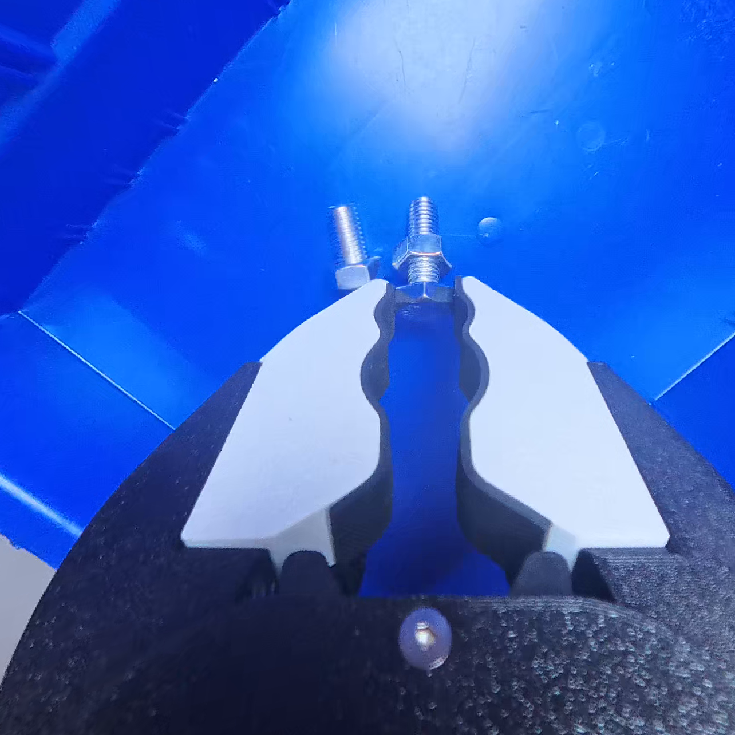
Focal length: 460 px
**Report the depth value at the spot at pixel (423, 588). Report lengths in cm. Leave out the unit.**
20.4

**Estimate the distance between the camera and the spot at pixel (715, 543). Report lengths in cm. Leave out the unit.**
6.0

**How far is the spot at pixel (403, 40) to the spot at pixel (660, 228)? Report lengths in cm. Leave out the unit.**
10.4

